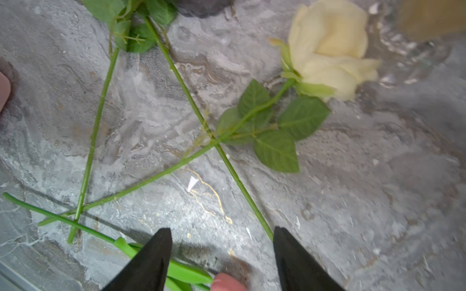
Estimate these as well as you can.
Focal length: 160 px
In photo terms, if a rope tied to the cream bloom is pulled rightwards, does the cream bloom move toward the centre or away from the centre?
away from the centre

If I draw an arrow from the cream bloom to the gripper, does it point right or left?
left

